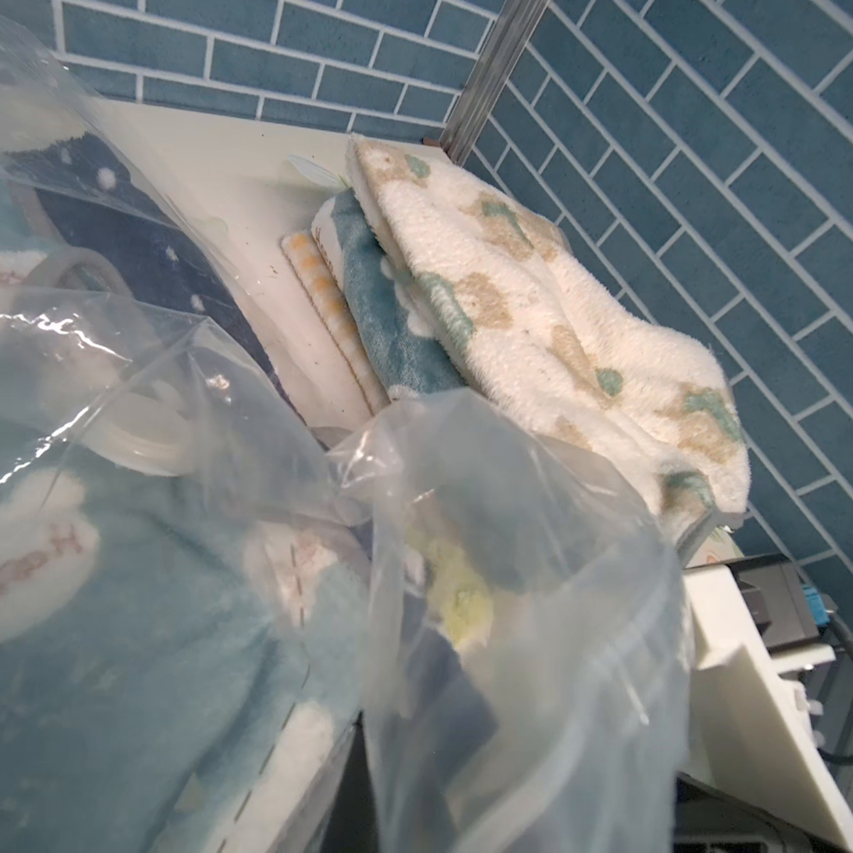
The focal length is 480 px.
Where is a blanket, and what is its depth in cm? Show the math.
Location: (526, 312)
Endpoints: (348, 172), (746, 494)
Apparent size = sqrt((746 - 348)**2 + (494 - 172)**2) = 512 px
Physical size ~ 35.7 cm
Depth = focal length * physical size / apparent size = 480 * 35.7 / 512 = 33.5 cm
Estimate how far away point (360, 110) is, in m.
0.562
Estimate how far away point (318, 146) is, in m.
0.510
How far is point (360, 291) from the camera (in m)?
0.345
